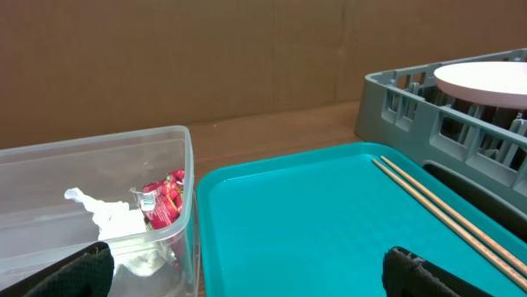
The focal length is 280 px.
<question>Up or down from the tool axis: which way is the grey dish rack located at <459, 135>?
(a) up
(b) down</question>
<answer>b</answer>
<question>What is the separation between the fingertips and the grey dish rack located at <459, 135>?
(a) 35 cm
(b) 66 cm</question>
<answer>a</answer>
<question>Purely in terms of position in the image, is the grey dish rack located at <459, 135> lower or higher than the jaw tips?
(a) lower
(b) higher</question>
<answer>b</answer>
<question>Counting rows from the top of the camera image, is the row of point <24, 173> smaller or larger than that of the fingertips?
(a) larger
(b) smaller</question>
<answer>b</answer>
